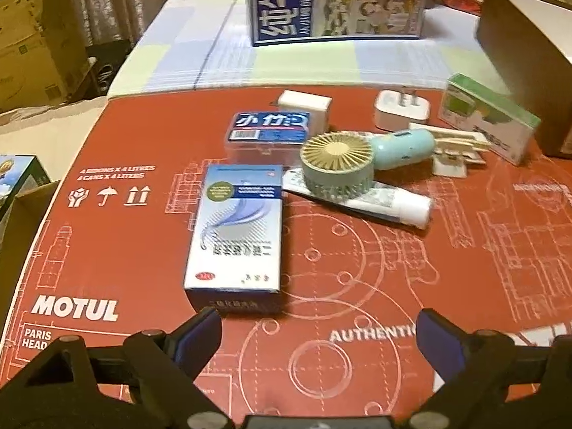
1. If I want to set a napkin beside the cream clip on the side facing the teal hand fan, which side of the cream clip is that in the image, right or left?
Left.
2. Someone sees this photo directly on a screen. Which half, left or right, should they look at to find the white tube?
Right.
3. If you scanned the image starting at its left edge, which would you reach last, the cream clip or the teal hand fan?
The cream clip.
